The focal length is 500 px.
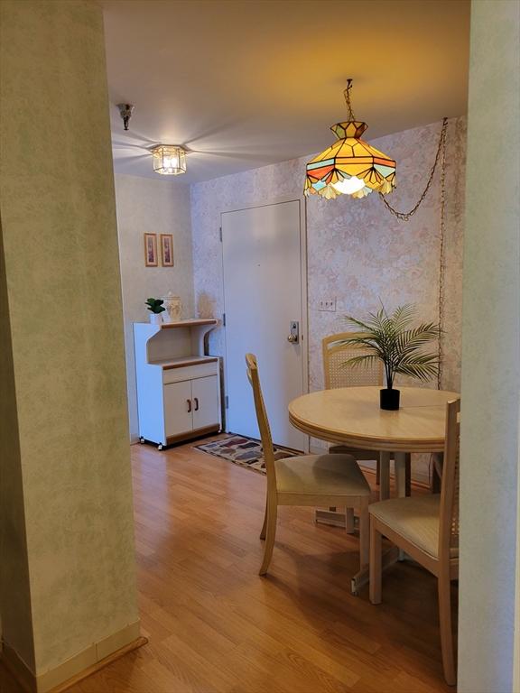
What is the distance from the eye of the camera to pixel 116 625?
6.22 feet

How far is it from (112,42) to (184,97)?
62cm

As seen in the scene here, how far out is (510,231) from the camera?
0.90m

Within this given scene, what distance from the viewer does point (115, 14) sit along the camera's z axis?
181 centimetres

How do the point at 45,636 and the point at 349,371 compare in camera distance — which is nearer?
the point at 45,636

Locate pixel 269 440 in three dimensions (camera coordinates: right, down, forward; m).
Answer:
(0.04, 0.44, 2.32)

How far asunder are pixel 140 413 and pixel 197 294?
129 cm

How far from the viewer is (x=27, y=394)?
1.60 meters

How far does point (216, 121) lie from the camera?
9.68 feet

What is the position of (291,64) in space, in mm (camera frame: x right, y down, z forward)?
(140, -1266, 2238)

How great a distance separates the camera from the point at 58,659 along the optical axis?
5.72 ft

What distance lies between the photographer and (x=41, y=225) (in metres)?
1.61

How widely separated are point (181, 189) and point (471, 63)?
4106 mm

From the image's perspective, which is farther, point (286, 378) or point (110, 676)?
point (286, 378)

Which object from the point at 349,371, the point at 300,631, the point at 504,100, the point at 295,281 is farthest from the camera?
the point at 295,281

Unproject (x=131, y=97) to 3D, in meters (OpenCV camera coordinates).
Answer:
(-0.66, -1.28, 2.57)

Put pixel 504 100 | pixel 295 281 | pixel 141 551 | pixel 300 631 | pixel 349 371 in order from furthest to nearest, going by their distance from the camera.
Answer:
pixel 295 281 → pixel 349 371 → pixel 141 551 → pixel 300 631 → pixel 504 100

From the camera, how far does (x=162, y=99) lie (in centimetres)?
260

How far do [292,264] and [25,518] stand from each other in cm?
291

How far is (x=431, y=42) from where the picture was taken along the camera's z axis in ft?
6.80

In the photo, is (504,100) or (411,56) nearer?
(504,100)

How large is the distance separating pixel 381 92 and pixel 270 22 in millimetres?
938

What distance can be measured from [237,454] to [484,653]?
10.5 feet
